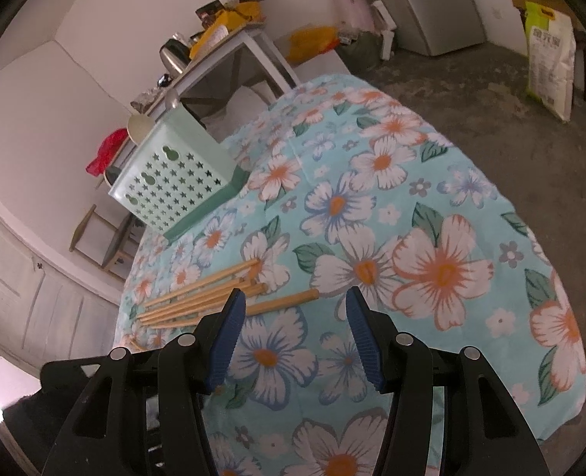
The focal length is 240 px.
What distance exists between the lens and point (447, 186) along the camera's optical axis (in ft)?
0.462

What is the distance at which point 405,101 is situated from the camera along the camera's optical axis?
3.239 feet

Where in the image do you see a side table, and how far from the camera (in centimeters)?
[228,47], 60.4 centimeters

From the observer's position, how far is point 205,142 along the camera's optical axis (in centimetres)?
26.4

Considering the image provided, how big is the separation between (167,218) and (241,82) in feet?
5.282

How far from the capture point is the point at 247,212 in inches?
9.47

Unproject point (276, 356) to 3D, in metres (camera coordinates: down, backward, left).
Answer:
(0.075, -0.138, 0.010)

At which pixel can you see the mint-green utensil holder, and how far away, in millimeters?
(174, 175), 267 millimeters

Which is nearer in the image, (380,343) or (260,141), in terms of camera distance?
(380,343)

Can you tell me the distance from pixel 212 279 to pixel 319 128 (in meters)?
0.212

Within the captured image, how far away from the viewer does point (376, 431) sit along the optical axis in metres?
0.082

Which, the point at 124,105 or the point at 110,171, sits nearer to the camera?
the point at 110,171

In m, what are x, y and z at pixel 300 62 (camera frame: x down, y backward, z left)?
(-1.236, -1.344, -0.045)

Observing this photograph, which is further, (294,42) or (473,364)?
(294,42)

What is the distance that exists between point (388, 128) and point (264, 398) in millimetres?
254

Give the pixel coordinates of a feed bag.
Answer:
(549, 55)

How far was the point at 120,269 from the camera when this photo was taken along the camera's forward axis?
1.379 m

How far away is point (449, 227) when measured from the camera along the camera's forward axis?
0.127m

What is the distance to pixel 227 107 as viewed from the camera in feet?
4.124

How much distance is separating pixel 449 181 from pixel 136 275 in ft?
1.552
